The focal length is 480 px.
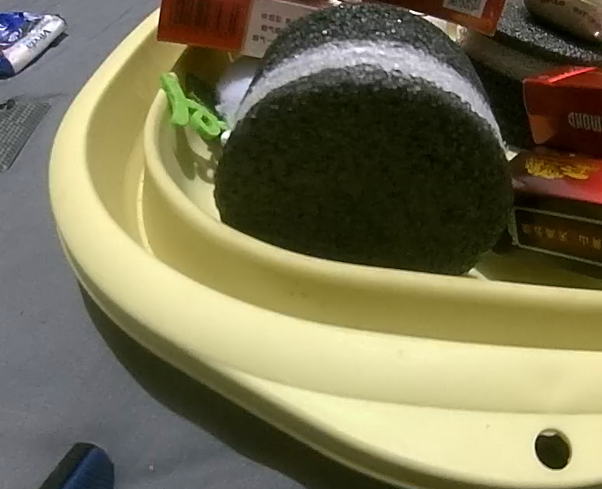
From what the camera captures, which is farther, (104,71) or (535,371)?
(104,71)

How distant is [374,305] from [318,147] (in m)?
0.04

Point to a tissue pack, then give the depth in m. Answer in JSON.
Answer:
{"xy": [5, 42], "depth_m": 0.233}

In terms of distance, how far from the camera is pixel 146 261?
0.10 meters

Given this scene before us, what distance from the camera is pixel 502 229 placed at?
0.350ft

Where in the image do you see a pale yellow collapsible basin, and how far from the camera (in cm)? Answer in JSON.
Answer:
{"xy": [394, 362], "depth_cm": 7.9}

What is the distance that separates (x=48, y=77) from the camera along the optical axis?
227 mm

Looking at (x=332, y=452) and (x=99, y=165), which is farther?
(x=99, y=165)

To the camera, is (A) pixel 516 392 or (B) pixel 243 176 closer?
(A) pixel 516 392

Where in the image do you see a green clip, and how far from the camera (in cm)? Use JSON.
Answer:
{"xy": [193, 110], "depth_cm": 15.9}

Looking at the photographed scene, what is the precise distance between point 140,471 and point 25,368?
47mm

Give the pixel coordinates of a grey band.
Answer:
(370, 58)

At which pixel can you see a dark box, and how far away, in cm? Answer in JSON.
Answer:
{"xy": [596, 221], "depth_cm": 10.1}

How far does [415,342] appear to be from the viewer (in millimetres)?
81

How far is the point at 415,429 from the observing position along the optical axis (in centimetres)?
7.4

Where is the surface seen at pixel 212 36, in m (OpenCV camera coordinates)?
(-0.032, -0.076, 0.157)

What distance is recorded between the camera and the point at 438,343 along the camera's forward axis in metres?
0.08

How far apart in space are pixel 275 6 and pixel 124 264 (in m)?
0.10

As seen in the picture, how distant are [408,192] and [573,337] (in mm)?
51

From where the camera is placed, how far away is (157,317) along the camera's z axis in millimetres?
89

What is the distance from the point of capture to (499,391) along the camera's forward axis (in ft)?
0.25

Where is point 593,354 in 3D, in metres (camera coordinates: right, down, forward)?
(0.058, 0.020, 0.078)
